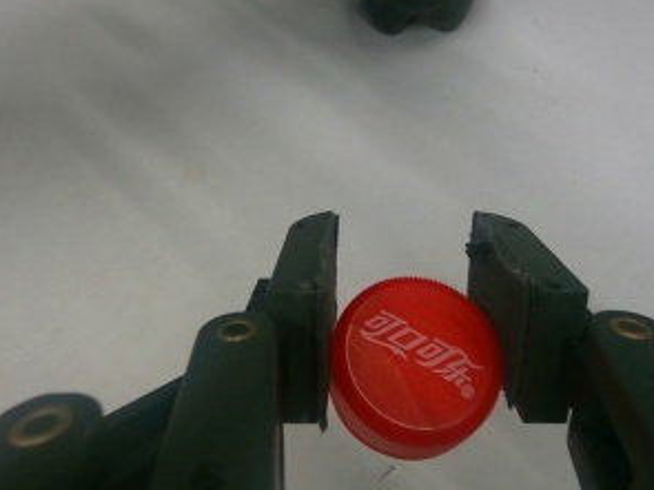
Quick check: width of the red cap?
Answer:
Just about 1.0 inches.
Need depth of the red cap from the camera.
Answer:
I'd estimate 2.7 inches.
